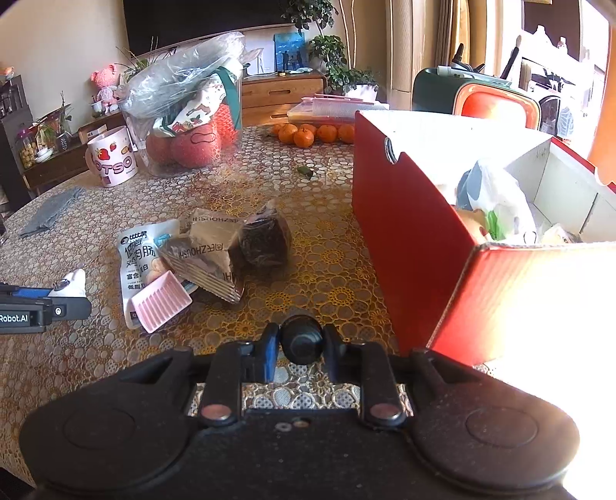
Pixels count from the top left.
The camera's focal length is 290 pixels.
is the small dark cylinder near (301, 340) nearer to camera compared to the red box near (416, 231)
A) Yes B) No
A
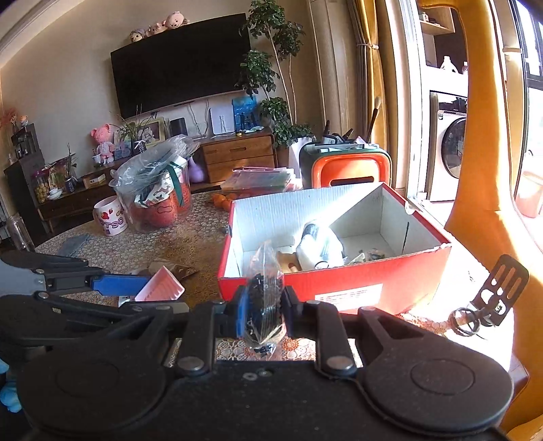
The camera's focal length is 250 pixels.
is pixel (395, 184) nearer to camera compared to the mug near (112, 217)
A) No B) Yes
A
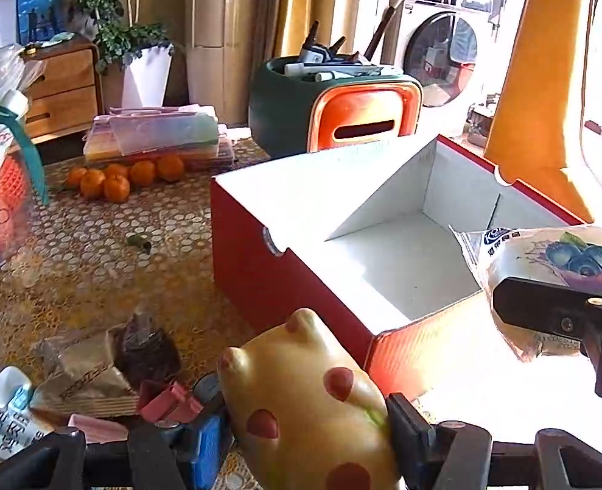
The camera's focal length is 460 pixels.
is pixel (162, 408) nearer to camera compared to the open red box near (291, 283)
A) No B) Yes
B
